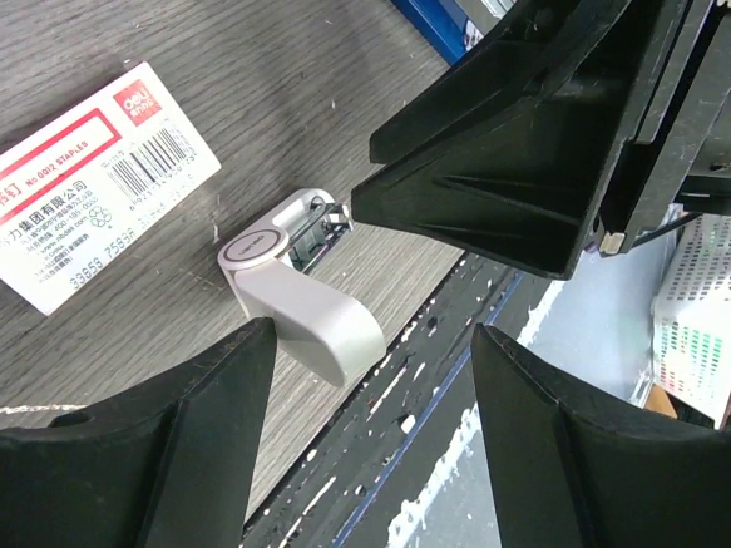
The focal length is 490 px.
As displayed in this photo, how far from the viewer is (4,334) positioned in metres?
0.142

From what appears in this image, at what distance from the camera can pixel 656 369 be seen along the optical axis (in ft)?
2.567

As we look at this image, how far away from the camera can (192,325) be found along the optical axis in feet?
0.607

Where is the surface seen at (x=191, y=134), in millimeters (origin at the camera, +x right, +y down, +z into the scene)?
(-54, -43, 154)

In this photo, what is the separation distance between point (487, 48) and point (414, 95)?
0.274ft

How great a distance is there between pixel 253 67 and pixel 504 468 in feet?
0.528

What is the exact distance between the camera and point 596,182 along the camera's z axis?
0.138 m

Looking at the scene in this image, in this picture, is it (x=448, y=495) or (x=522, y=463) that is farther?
(x=448, y=495)

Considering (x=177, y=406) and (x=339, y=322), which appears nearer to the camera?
(x=177, y=406)

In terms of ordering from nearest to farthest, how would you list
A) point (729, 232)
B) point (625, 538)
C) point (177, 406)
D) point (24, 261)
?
1. point (625, 538)
2. point (177, 406)
3. point (24, 261)
4. point (729, 232)

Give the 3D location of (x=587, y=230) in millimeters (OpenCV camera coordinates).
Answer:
(68, -13, 148)

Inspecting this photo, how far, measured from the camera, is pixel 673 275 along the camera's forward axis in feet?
2.358

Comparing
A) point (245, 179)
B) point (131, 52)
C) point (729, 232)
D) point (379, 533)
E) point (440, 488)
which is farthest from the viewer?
point (729, 232)

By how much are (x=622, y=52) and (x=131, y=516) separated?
14.2 cm

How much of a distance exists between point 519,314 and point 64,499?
0.361 meters

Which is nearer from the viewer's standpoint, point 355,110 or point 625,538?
point 625,538

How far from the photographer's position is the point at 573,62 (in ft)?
0.391

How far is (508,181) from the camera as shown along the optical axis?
0.157 meters

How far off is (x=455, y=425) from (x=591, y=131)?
24.5 cm

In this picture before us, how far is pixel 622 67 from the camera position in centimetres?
12.2

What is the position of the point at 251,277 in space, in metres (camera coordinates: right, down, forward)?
(-0.037, 0.001, 0.161)

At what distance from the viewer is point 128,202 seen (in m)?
0.144

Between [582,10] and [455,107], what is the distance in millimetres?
72
